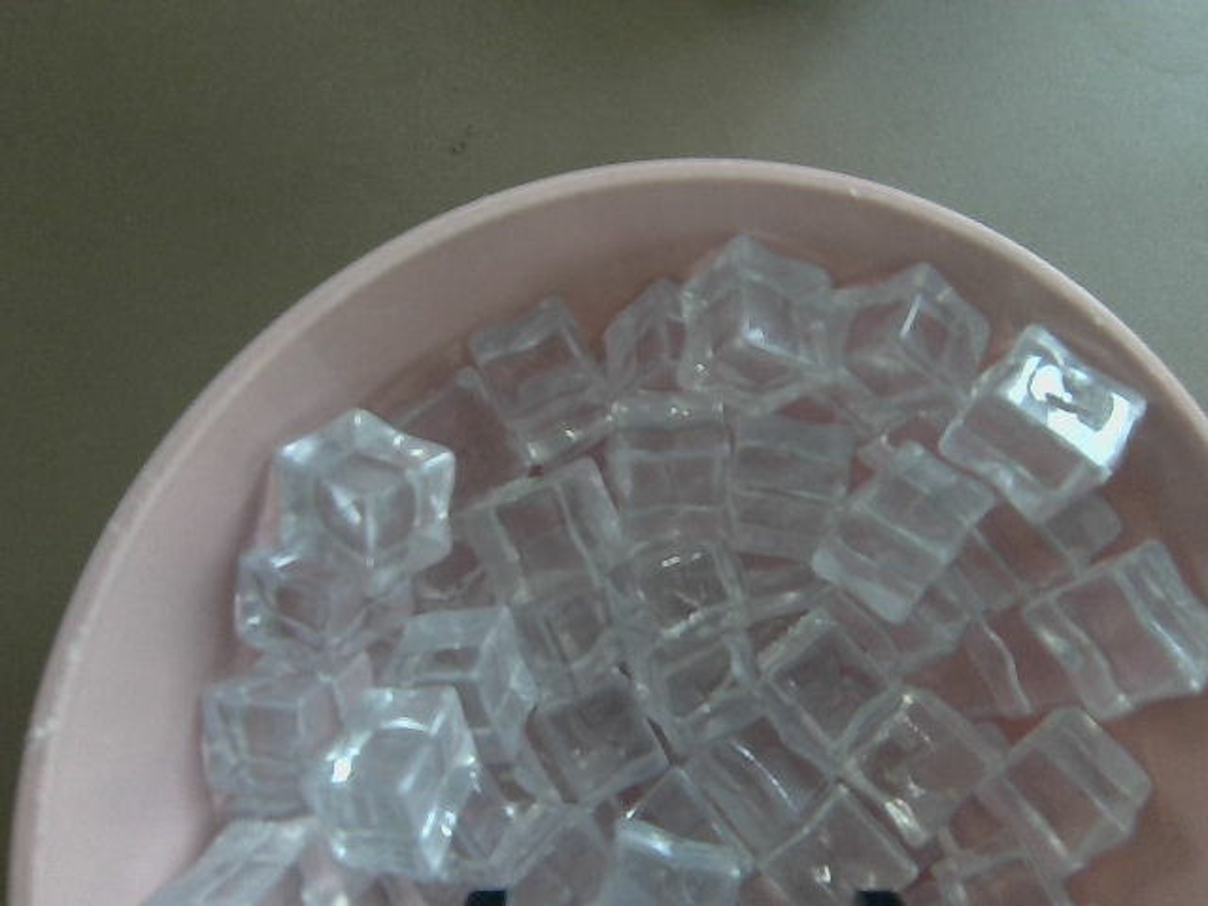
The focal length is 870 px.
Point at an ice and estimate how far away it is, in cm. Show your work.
Pixel: (1046, 425)
Edge pixels: (978, 383), (1109, 473)
Span in the image = sqrt((1109 - 978)^2 + (473 - 383)^2) = 159 px
Real span ≈ 2.6 cm
Depth = focal length * real span / span in the image = 870 * 2.6 / 159 = 14.2 cm
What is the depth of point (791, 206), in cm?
14.7
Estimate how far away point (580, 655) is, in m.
0.177
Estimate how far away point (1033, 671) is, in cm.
17.6
